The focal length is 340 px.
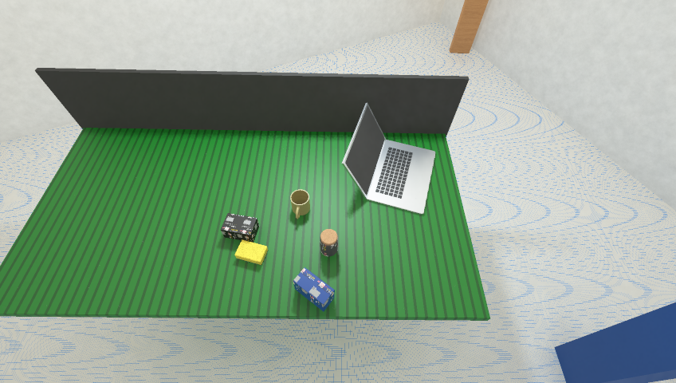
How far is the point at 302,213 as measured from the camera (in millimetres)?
1347

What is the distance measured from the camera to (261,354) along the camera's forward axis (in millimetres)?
1852

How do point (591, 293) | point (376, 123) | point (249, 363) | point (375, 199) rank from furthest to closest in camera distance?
point (591, 293)
point (249, 363)
point (376, 123)
point (375, 199)

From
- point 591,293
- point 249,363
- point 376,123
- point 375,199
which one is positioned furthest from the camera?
point 591,293

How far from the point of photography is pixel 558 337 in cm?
193.6

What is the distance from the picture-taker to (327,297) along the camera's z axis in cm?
109.2

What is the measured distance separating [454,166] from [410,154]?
124.7 centimetres

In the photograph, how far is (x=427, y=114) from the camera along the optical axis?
5.040ft

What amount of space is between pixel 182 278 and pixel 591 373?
1891 mm

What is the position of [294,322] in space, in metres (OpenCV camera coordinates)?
(-0.248, 0.750, 1.951)

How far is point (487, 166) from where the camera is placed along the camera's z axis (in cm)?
264.9

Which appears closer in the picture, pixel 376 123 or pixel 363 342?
pixel 376 123

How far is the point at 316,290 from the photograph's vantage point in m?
1.103

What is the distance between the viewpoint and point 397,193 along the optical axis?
4.638 ft

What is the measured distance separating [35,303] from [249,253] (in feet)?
2.351

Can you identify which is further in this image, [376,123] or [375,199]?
[376,123]

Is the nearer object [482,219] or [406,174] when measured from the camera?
[406,174]

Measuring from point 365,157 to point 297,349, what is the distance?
1.155 meters

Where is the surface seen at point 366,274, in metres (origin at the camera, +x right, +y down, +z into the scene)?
(0.102, 0.296, 1.224)

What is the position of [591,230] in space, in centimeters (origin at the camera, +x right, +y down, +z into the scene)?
(174.2, 26.5, 234.1)

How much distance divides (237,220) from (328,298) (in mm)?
449

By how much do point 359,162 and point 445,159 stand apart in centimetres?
44.2

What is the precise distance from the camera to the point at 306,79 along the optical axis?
138.5 centimetres
